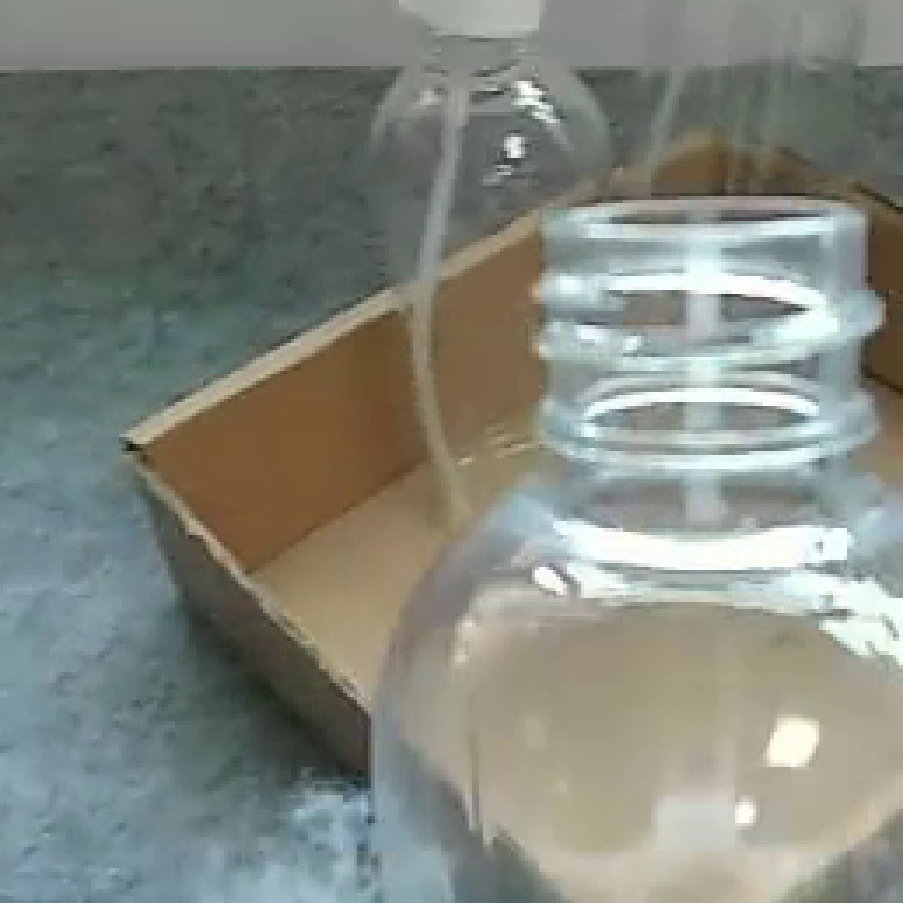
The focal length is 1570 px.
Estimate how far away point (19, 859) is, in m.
0.279
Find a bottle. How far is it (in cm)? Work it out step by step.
Pixel: (491, 131)
Edges: (372, 183), (586, 183)
Apparent size = 586 - 372 = 214 px
Physical size: about 3.6 cm
Depth = focal length * physical size / apparent size = 1570 * 3.6 / 214 = 26.4 cm
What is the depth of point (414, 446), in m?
0.328
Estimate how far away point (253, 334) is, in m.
0.378
